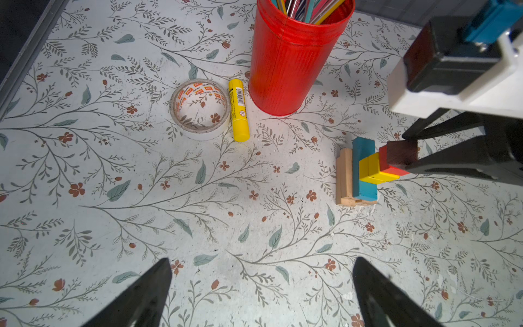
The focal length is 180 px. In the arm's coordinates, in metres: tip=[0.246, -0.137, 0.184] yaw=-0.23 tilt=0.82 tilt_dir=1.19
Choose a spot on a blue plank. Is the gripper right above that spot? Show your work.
Blue plank: at (364, 190)
Going straight down, the gripper lands at: (240, 247)
Gap right in the picture ~ 0.171 m
Gap up in the picture ~ 0.071 m
Picture right, in the arm's axes = (cos(yaw), sin(yaw)) = (cos(-0.23), sin(-0.23)) = (0.974, -0.228)
Picture up, in the arm's axes = (-sin(yaw), cos(yaw)) = (0.228, 0.974)
Move = gap right * picture right + gap up * picture up = 0.171 * (0.974, -0.228) + 0.071 * (0.228, 0.974) = (0.183, 0.030) m
Target = tip + move = (0.246, -0.137) + (0.183, 0.030) = (0.429, -0.107) m
Distance to move = sqrt(0.183**2 + 0.030**2) = 0.185 m
Lined up (within 0.02 m)? 0.185 >= 0.02, so no
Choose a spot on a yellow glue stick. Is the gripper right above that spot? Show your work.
Yellow glue stick: at (238, 112)
Going straight down, the gripper lands at: (240, 247)
Gap right in the picture ~ -0.010 m
Gap up in the picture ~ 0.185 m
Picture right, in the arm's axes = (cos(yaw), sin(yaw)) = (cos(-0.23), sin(-0.23)) = (0.974, -0.228)
Picture up, in the arm's axes = (-sin(yaw), cos(yaw)) = (0.228, 0.974)
Move = gap right * picture right + gap up * picture up = -0.010 * (0.974, -0.228) + 0.185 * (0.228, 0.974) = (0.032, 0.182) m
Target = tip + move = (0.246, -0.137) + (0.032, 0.182) = (0.278, 0.045) m
Distance to move = sqrt(0.032**2 + 0.182**2) = 0.185 m
Lined up (within 0.02 m)? 0.185 >= 0.02, so no
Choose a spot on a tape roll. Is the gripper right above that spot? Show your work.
Tape roll: at (198, 103)
Going straight down, the gripper lands at: (240, 247)
Gap right in the picture ~ -0.077 m
Gap up in the picture ~ 0.211 m
Picture right, in the arm's axes = (cos(yaw), sin(yaw)) = (cos(-0.23), sin(-0.23)) = (0.974, -0.228)
Picture up, in the arm's axes = (-sin(yaw), cos(yaw)) = (0.228, 0.974)
Move = gap right * picture right + gap up * picture up = -0.077 * (0.974, -0.228) + 0.211 * (0.228, 0.974) = (-0.027, 0.223) m
Target = tip + move = (0.246, -0.137) + (-0.027, 0.223) = (0.219, 0.086) m
Distance to move = sqrt((-0.027)**2 + 0.223**2) = 0.225 m
Lined up (within 0.02 m)? 0.225 >= 0.02, so no
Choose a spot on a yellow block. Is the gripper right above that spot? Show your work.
Yellow block: at (376, 174)
Going straight down, the gripper lands at: (240, 247)
Gap right in the picture ~ 0.167 m
Gap up in the picture ~ 0.082 m
Picture right, in the arm's axes = (cos(yaw), sin(yaw)) = (cos(-0.23), sin(-0.23)) = (0.974, -0.228)
Picture up, in the arm's axes = (-sin(yaw), cos(yaw)) = (0.228, 0.974)
Move = gap right * picture right + gap up * picture up = 0.167 * (0.974, -0.228) + 0.082 * (0.228, 0.974) = (0.181, 0.042) m
Target = tip + move = (0.246, -0.137) + (0.181, 0.042) = (0.427, -0.095) m
Distance to move = sqrt(0.181**2 + 0.042**2) = 0.186 m
Lined up (within 0.02 m)? 0.186 >= 0.02, so no
